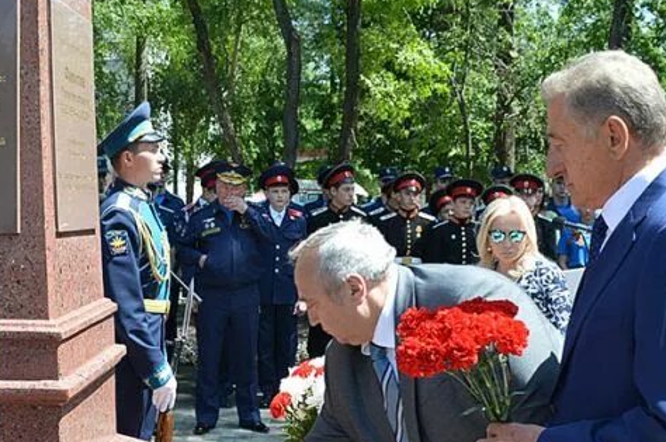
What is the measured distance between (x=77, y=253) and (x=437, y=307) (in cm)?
139

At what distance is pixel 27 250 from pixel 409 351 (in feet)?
4.67

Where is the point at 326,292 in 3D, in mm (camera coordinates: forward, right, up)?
(3339, -19, -211)

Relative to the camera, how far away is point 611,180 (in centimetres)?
285

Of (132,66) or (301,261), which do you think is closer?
(301,261)

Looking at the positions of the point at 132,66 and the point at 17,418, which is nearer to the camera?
the point at 17,418

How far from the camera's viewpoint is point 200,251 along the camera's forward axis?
10394 millimetres

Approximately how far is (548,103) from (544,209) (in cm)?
1216

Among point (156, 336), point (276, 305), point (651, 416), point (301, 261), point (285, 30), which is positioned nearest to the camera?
point (651, 416)

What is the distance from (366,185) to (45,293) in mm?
30772

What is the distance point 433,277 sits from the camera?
347cm

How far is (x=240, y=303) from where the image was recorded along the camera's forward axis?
10267 millimetres

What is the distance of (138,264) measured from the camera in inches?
223

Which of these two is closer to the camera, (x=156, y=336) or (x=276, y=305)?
(x=156, y=336)

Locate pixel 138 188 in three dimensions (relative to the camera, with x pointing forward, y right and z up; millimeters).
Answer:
(6031, -1033, 170)

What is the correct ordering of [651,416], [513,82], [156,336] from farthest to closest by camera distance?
[513,82] → [156,336] → [651,416]

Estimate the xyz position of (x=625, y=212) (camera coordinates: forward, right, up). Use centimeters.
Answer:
(276, 70, 2)

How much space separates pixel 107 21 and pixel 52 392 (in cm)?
1892

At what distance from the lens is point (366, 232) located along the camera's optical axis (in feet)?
11.3

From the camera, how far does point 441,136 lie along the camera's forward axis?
3170 centimetres

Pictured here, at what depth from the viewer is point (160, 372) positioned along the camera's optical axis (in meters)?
5.41

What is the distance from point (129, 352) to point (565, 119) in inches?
121

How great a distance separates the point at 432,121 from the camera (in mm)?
31344
